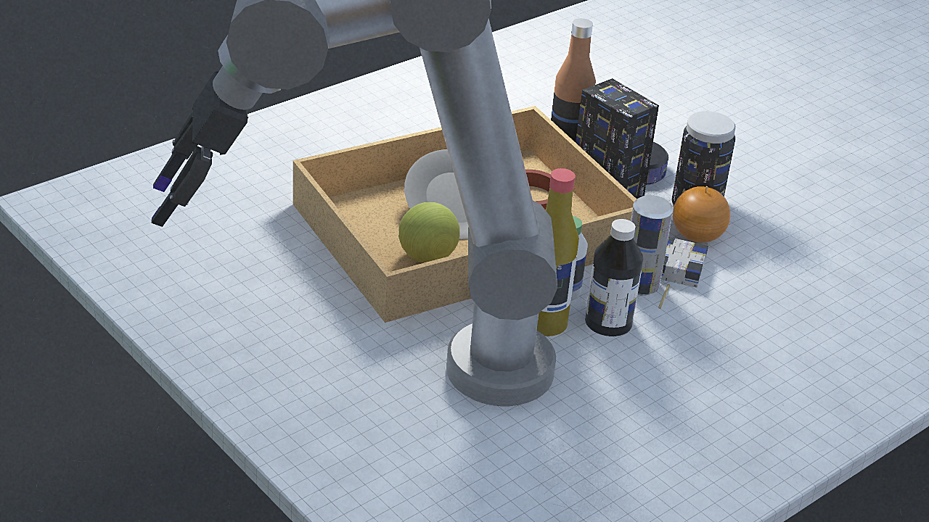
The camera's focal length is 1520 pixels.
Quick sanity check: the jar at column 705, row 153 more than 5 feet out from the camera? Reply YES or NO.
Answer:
YES.
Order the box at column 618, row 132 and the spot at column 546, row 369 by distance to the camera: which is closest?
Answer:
The spot at column 546, row 369.
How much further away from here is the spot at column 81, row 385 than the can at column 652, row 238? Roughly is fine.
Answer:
3 feet.
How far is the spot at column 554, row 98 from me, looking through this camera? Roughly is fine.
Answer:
7 feet.
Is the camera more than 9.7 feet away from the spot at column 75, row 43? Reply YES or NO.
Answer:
YES.
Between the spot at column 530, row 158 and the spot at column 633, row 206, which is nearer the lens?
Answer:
The spot at column 633, row 206.
